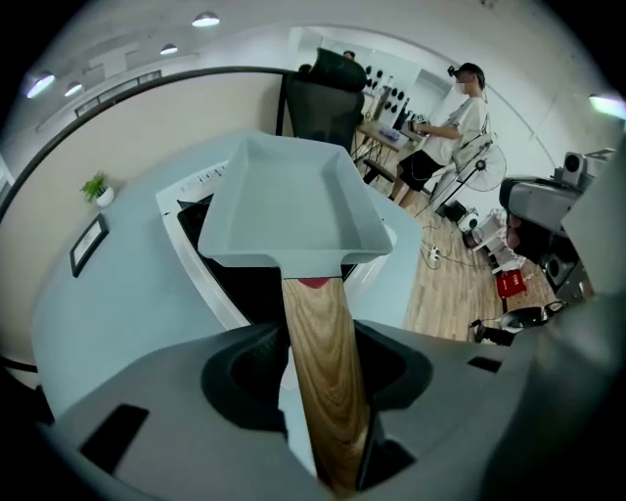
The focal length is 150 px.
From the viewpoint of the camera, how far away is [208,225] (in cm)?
10.3

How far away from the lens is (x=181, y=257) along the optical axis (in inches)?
5.29

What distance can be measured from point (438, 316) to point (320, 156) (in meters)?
1.68

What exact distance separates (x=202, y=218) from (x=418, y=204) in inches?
107.19

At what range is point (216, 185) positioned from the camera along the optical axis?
0.20 m

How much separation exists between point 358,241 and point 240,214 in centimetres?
12.3

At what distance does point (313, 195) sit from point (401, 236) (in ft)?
1.01

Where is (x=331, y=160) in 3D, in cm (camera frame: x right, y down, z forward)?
(2.0, -12.0, 18.3)

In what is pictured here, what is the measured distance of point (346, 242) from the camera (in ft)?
0.48

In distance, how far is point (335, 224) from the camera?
0.497 ft

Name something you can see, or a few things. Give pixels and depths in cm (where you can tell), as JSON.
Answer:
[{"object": "pan", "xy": [289, 202], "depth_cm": 15.2}, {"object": "handle", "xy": [323, 361]}, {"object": "person", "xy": [464, 109]}]

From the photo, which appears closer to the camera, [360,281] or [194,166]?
[360,281]

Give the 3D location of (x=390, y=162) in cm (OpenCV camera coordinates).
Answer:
(139.9, -162.5, 239.4)

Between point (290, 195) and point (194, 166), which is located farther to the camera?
point (194, 166)

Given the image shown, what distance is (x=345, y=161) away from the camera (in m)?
0.17

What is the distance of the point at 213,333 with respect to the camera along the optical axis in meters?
0.17

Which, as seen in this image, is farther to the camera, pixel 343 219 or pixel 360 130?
pixel 360 130

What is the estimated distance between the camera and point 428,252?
1518mm
